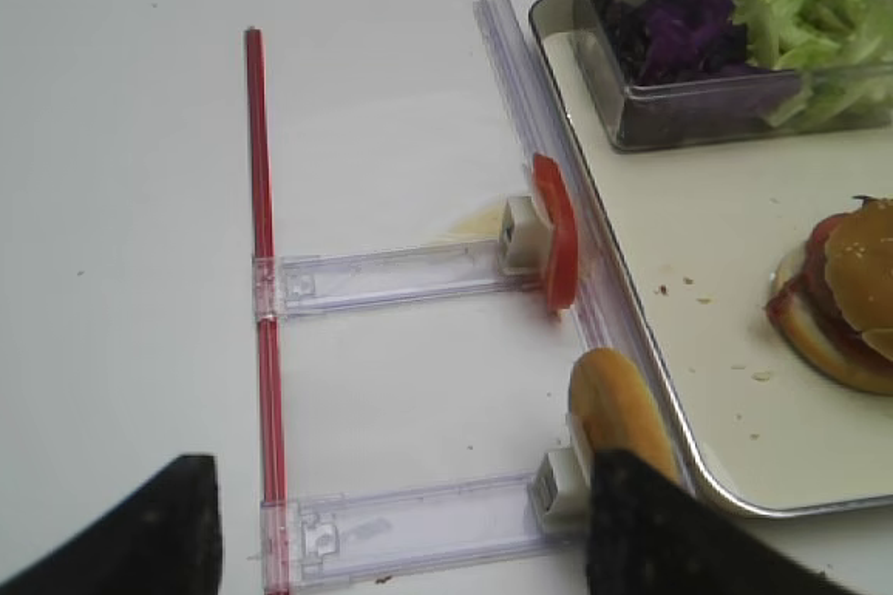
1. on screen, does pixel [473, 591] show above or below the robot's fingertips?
In the image, pixel [473, 591] is below the robot's fingertips.
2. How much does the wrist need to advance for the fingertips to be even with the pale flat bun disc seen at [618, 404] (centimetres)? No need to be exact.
The pale flat bun disc seen at [618, 404] is 12 centimetres ahead.
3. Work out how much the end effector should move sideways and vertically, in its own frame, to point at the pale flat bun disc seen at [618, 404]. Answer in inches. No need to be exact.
Aligning the claw with the pale flat bun disc seen at [618, 404] in the end effector's frame takes 3 inches to the right and 2 inches down.
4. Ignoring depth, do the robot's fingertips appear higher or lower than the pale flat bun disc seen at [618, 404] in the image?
The robot's fingertips are lower in the image.
